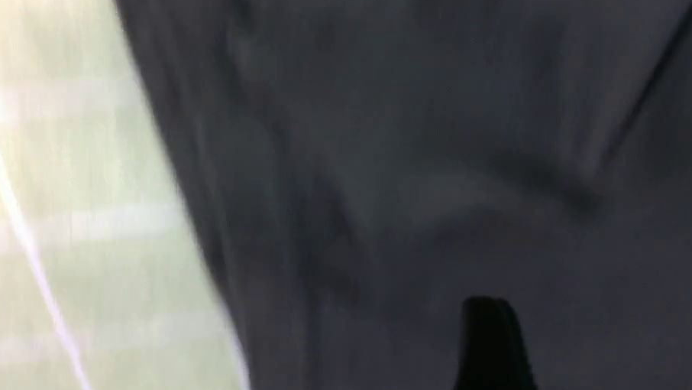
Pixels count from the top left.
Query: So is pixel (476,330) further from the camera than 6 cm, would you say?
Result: yes
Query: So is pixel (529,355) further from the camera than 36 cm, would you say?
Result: no
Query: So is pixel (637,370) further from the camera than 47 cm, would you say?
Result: no
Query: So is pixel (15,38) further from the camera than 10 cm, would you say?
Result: yes
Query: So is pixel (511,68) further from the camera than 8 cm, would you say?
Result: yes
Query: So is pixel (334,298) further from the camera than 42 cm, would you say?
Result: no
